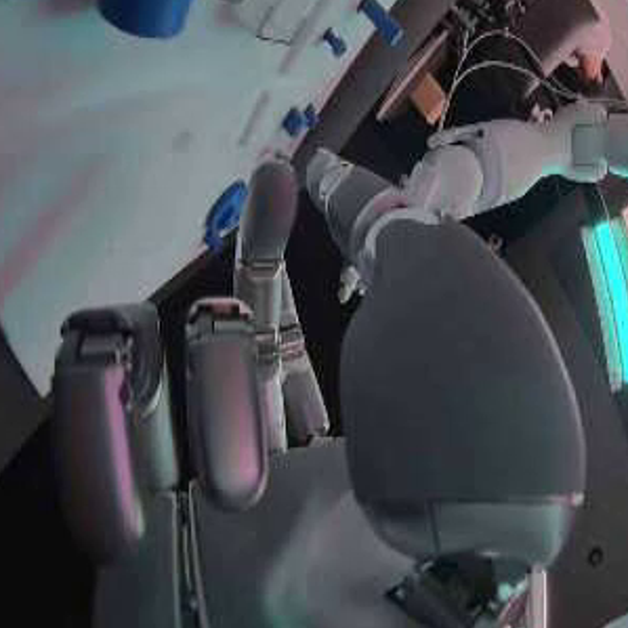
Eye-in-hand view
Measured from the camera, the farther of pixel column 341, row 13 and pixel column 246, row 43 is pixel column 341, row 13.
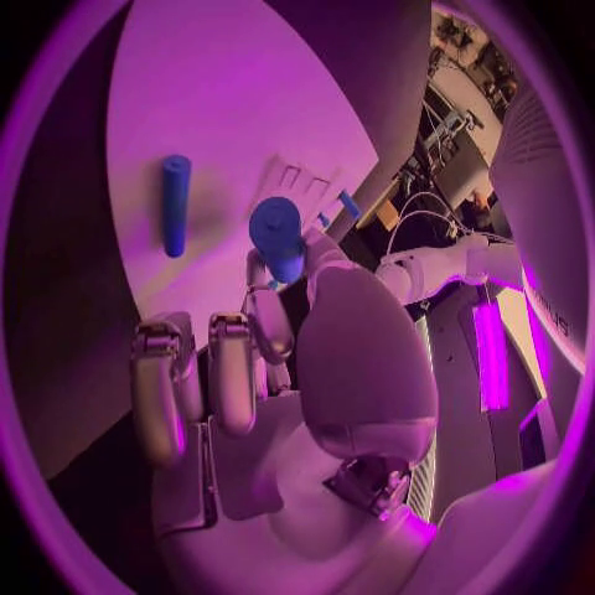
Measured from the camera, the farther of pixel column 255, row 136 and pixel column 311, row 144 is pixel column 311, row 144.
